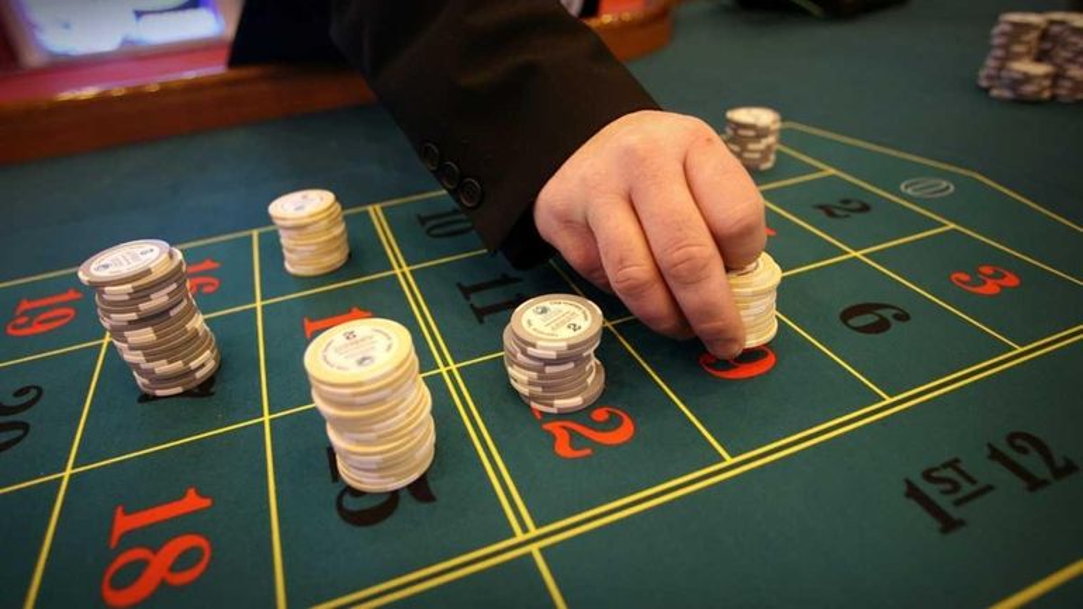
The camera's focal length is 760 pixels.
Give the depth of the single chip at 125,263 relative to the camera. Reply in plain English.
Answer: 31.5 cm.
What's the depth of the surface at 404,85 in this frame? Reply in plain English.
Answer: Maybe 35.0 cm.
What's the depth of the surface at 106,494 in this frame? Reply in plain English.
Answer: Estimated at 27.5 cm.
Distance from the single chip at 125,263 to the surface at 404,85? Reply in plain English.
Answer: Looks like 14.3 cm.
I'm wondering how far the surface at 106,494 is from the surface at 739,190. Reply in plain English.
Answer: I'd say 25.7 cm.
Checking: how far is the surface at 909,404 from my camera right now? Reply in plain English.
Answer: Looks like 29.3 cm.
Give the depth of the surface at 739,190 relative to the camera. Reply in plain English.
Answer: It's roughly 28.2 cm from the lens.
